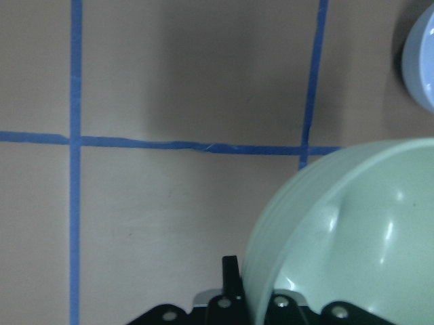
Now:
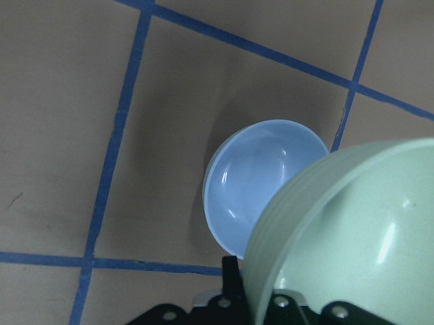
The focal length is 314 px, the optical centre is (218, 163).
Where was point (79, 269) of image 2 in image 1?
[297, 157]
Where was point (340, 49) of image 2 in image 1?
out of view
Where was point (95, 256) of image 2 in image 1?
[309, 145]
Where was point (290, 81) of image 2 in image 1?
out of view
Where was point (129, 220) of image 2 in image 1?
[333, 110]
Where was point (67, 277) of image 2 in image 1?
[289, 165]
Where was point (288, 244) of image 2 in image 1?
moved
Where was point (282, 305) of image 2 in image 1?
on the gripper
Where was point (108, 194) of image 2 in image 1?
[315, 88]
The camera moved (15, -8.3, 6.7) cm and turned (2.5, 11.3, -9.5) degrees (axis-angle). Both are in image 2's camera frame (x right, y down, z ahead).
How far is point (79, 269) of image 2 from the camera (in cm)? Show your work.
Match in image 1: (297, 157)
Lens distortion: small
Without the rotation = (297, 157) rotated by (-2.5, -11.3, 9.5) degrees = (233, 178)
Disparity in x = 233 - 79 = 154 px
Pixels from centre = 233 - 218 = 15 px
Depth = (focal length * move right - pixels from centre * move ahead) / disparity = (314 * 15 - 15 * 6.7) / 154 = (4710 - 100.5) / 154 = 4609.5 / 154 = 29.9 cm
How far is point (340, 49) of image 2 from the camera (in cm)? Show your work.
Match in image 1: out of view, so can't triangulate
Depth ≈ 34.8 cm
